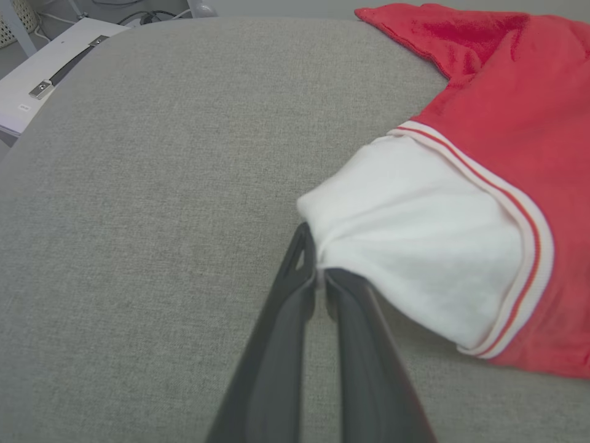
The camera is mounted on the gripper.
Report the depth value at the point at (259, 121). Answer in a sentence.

In camera coordinates, the point at (259, 121) has a depth of 21.6 cm.

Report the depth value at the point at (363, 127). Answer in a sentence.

In camera coordinates, the point at (363, 127) has a depth of 20.6 cm.

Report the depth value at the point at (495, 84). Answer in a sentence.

In camera coordinates, the point at (495, 84) has a depth of 20.4 cm.

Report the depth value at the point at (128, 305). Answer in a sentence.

In camera coordinates, the point at (128, 305) has a depth of 16.5 cm.

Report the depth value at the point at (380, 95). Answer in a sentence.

In camera coordinates, the point at (380, 95) has a depth of 22.2 cm.

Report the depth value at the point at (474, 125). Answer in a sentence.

In camera coordinates, the point at (474, 125) has a depth of 18.8 cm.

